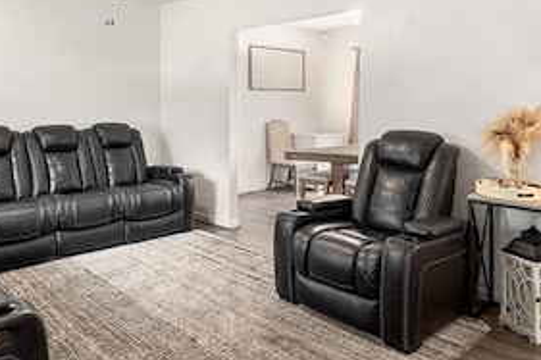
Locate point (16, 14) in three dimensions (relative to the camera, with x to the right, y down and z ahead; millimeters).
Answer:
(-2612, -1695, 4604)

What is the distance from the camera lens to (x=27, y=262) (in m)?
4.12

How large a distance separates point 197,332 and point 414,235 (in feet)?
4.54

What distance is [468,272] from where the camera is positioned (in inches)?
130

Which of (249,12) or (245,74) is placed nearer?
(249,12)

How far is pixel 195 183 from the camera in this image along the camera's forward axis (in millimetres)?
5671

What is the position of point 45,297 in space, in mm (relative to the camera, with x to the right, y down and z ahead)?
(-1584, 787, 3483)

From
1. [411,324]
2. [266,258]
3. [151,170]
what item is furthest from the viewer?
[151,170]

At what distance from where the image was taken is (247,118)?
274 inches

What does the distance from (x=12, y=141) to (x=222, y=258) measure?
7.46ft

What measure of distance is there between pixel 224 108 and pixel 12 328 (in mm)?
3732

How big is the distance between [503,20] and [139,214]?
3465 mm

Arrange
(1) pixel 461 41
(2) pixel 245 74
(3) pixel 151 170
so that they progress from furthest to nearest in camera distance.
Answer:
(2) pixel 245 74 > (3) pixel 151 170 > (1) pixel 461 41

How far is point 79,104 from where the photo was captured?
5.30 m

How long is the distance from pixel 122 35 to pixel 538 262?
4644 millimetres

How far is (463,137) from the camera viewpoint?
11.6ft

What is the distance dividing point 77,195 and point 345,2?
2.95m

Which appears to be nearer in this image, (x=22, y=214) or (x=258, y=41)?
(x=22, y=214)

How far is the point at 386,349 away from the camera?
9.68 feet

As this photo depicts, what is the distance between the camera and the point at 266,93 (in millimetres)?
7124

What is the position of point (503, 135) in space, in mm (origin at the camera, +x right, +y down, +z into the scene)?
(1403, -299, 3090)

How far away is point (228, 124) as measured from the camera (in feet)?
17.1
